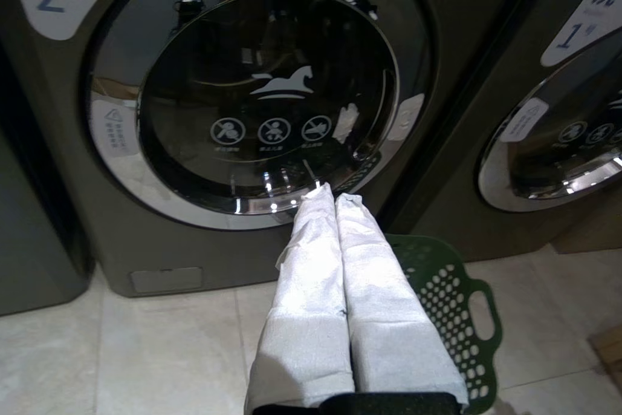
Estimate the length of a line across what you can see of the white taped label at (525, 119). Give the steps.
Physical span ≈ 9.4 cm
Opposite edges: (507, 142), (541, 100)
Span in pixels = √((541 − 507)² + (142 − 100)²) = 54 px
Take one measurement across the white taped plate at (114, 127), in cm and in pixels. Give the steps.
Physical span ≈ 5.6 cm
Opposite edges: (93, 130), (134, 125)
Span in pixels = √((134 − 93)² + (130 − 125)²) = 41 px
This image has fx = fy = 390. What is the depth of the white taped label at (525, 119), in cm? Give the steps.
Distance from the camera = focal length × physical span ÷ span in pixels = 390 × 9.4 ÷ 54 = 67.9 cm
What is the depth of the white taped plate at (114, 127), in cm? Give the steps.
Distance from the camera = focal length × physical span ÷ span in pixels = 390 × 5.6 ÷ 41 = 53.3 cm
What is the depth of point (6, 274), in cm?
79.3
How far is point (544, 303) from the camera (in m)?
1.234
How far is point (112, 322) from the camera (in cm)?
98.7
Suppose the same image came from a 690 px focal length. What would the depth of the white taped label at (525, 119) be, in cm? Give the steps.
Distance from the camera = focal length × physical span ÷ span in pixels = 690 × 9.4 ÷ 54 = 120.1 cm
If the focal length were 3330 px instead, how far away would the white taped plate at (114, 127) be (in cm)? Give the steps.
Distance from the camera = focal length × physical span ÷ span in pixels = 3330 × 5.6 ÷ 41 = 454.8 cm
